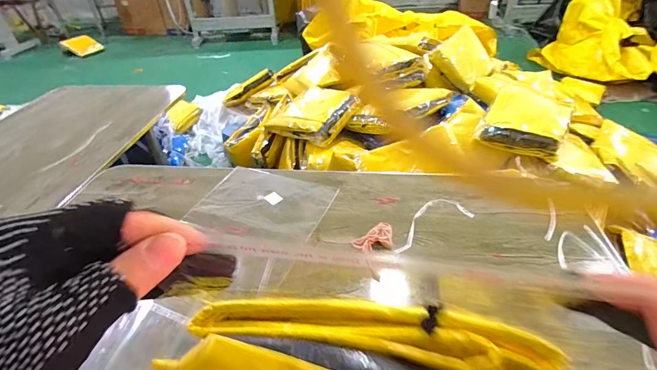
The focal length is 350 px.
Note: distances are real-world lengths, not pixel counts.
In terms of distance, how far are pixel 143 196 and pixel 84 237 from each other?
798 millimetres

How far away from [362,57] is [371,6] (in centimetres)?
125.9

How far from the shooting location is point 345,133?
1.298 m

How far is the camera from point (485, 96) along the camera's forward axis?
135.4 centimetres

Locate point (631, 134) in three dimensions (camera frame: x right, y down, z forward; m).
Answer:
(1.333, -0.222, 1.534)

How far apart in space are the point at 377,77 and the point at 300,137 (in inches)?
15.81

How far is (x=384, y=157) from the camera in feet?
3.530

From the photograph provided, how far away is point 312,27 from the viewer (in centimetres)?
256.5

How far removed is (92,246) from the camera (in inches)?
6.33

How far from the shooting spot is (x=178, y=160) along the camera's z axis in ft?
5.384

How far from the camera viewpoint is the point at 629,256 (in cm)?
104.9

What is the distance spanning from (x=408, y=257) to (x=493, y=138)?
606 mm

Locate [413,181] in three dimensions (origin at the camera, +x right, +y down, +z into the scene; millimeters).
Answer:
(213, -10, 873)

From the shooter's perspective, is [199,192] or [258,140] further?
[258,140]

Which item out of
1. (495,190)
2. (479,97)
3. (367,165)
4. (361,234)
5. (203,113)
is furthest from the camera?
(203,113)

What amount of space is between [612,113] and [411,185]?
216.1 cm

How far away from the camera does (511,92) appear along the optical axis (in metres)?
1.161

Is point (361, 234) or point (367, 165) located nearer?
point (361, 234)

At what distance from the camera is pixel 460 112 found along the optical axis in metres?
1.248

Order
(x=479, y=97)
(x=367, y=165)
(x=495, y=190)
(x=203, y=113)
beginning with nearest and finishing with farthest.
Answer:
(x=495, y=190)
(x=367, y=165)
(x=479, y=97)
(x=203, y=113)

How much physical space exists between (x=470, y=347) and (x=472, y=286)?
1.604 feet

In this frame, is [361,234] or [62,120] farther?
[62,120]

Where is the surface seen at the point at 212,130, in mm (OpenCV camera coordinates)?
(-647, -302, 1951)
